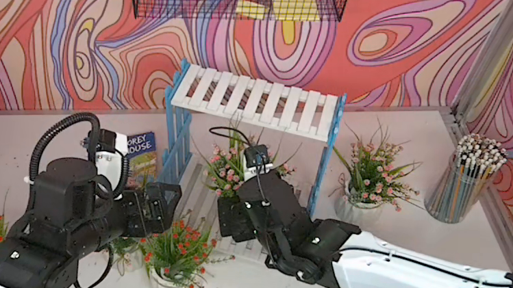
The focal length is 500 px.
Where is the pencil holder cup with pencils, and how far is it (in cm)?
(472, 161), 90.3 cm
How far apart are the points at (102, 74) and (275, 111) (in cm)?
50.5
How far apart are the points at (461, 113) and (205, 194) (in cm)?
80.8
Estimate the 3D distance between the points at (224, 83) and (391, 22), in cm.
45.1
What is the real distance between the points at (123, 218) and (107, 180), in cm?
8.8
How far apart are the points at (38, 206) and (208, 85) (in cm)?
43.5
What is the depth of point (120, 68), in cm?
117.5
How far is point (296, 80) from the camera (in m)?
1.213
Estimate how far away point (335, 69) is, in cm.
118.8
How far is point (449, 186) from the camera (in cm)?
97.2
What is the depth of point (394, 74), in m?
1.202
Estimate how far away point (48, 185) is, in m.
0.537
